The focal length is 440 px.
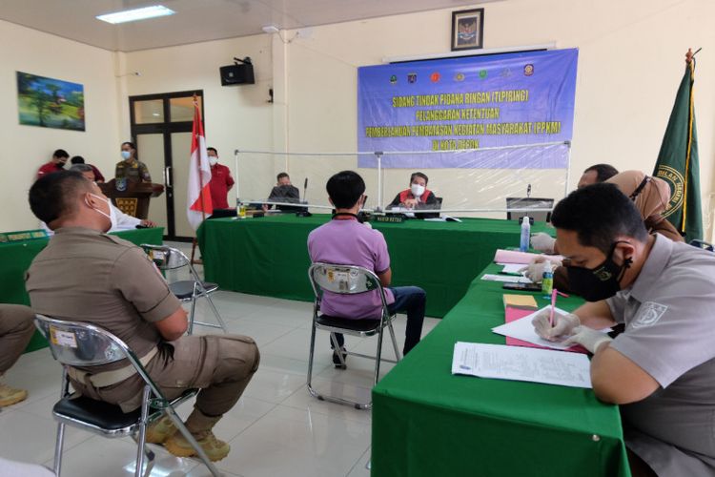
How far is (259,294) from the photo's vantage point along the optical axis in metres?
4.05

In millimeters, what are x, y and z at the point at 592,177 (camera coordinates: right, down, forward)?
(1273, -328, 2385)

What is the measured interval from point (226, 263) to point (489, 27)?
12.7ft

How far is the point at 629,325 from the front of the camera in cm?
89

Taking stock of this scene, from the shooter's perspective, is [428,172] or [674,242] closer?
[674,242]

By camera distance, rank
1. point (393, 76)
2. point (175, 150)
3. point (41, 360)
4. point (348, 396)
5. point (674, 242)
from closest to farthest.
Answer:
1. point (674, 242)
2. point (348, 396)
3. point (41, 360)
4. point (393, 76)
5. point (175, 150)

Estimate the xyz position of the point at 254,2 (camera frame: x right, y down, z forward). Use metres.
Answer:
(-1.18, -2.70, 5.04)

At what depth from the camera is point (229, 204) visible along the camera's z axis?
6.59 metres

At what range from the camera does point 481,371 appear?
3.16 ft

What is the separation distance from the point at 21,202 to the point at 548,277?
6.94 metres

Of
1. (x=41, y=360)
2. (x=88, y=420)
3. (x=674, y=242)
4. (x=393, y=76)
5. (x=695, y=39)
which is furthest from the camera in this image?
(x=393, y=76)

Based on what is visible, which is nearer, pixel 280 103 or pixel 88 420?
pixel 88 420

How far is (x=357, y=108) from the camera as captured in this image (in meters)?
5.71

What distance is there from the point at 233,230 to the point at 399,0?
10.5 feet

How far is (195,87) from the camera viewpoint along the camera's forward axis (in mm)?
6680

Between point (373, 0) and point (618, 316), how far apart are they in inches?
187

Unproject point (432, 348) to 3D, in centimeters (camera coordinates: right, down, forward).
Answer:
(19, 28, 111)

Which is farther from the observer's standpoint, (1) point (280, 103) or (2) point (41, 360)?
(1) point (280, 103)

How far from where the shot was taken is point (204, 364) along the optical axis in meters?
1.43

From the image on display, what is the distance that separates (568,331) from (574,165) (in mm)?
4294

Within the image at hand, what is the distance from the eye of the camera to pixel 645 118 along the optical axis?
4.57m

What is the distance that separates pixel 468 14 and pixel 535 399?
16.9 feet

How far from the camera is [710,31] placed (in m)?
4.25
